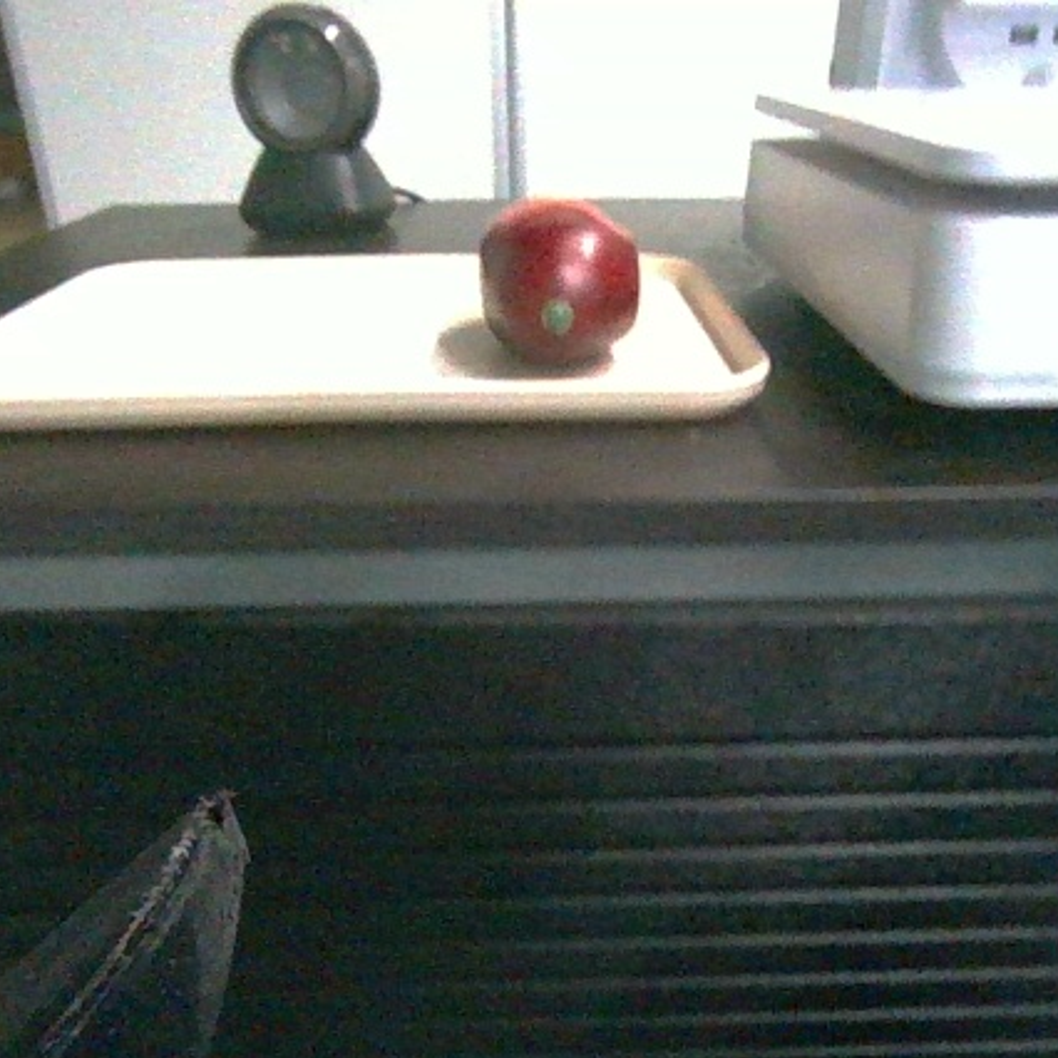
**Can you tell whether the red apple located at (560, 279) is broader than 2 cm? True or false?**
true

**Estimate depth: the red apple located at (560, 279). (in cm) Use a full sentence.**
The distance from the camera to the red apple located at (560, 279) is 35 cm.

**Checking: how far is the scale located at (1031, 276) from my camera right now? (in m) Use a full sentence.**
The camera is separated from the scale located at (1031, 276) by 0.28 m.

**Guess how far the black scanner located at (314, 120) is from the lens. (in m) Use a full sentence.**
The black scanner located at (314, 120) sits 0.65 m from the camera.

